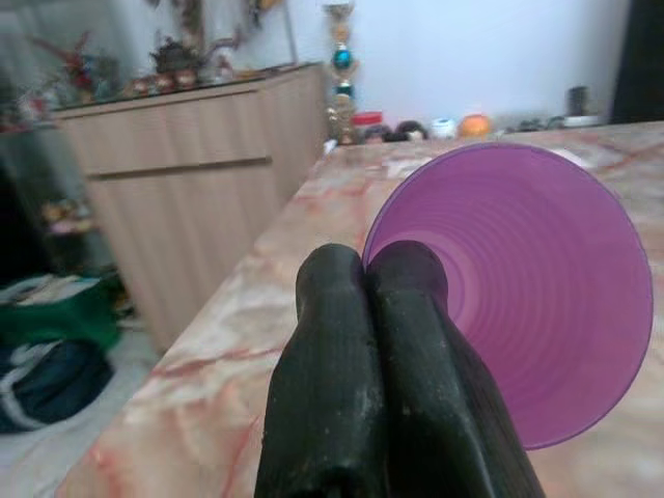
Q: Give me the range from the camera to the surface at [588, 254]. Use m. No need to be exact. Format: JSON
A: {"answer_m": 0.12}
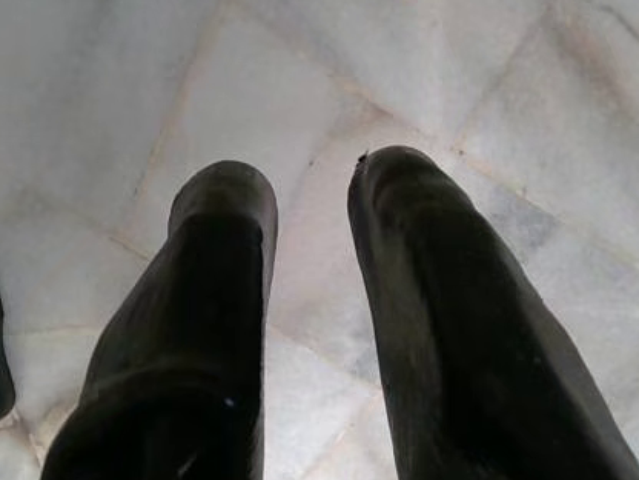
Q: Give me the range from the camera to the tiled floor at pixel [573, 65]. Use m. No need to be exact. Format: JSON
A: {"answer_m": 0.67}
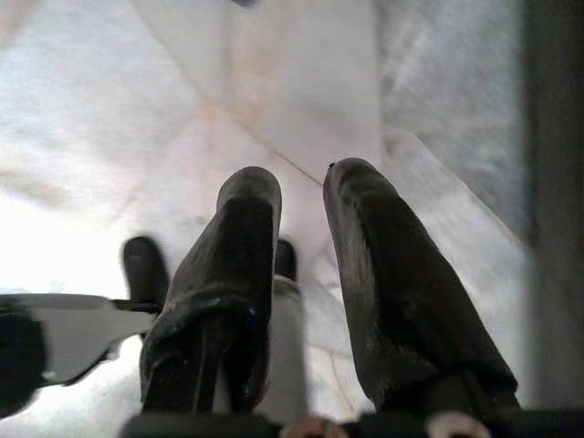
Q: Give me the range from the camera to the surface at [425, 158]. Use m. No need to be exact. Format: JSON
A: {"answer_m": 0.67}
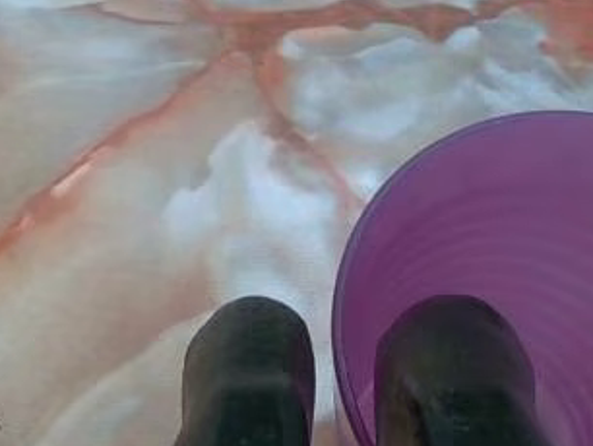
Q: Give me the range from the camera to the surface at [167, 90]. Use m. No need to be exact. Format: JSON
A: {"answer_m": 0.23}
